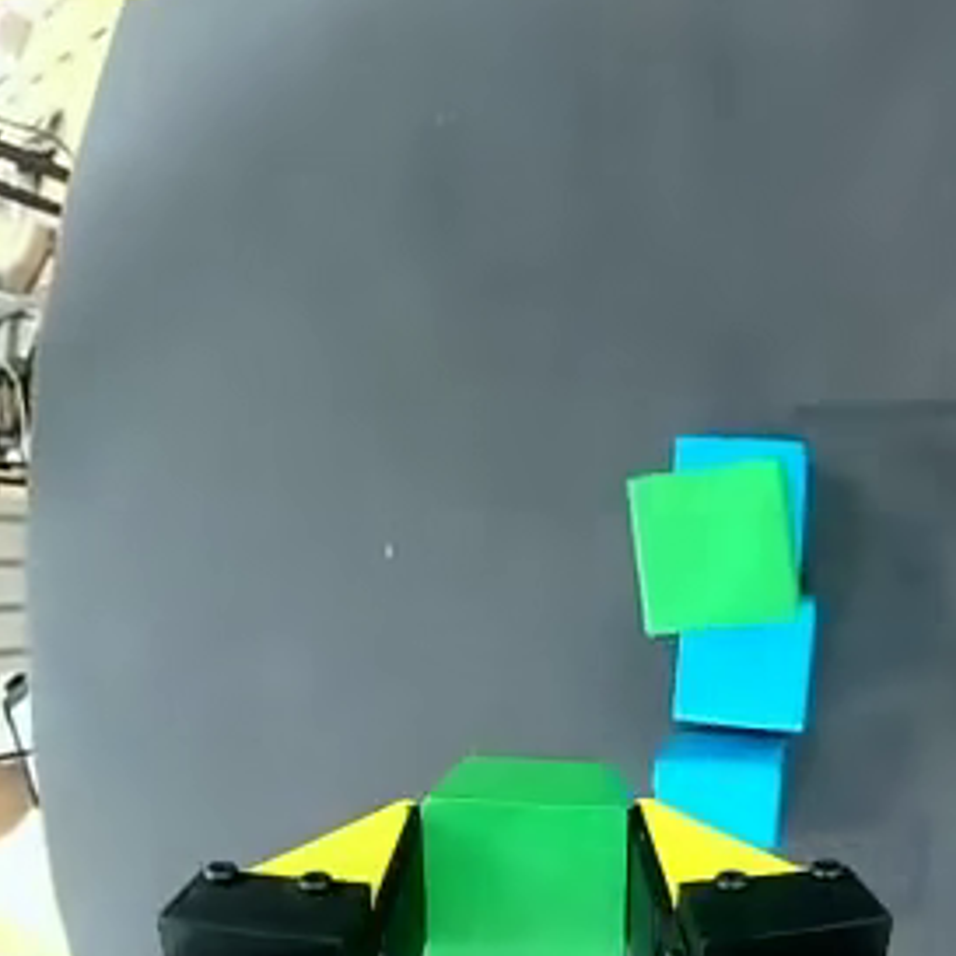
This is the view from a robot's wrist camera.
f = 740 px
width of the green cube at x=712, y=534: 2.8 centimetres
